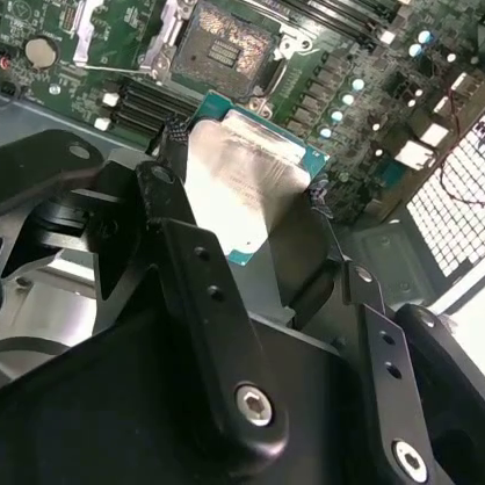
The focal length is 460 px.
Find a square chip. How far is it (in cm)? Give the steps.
Pixel: (224, 52)
Edges: (183, 38), (261, 71)
Size in the image = sqrt((261 - 183)**2 + (71 - 38)**2) = 85 px
True size ~ 5.7 cm
Depth = focal length * true size / size in the image = 460 * 5.7 / 85 = 30.8 cm
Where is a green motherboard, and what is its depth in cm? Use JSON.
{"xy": [338, 33], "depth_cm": 30.0}
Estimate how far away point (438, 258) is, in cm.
28.8
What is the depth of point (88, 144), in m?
0.107
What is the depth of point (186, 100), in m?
0.330
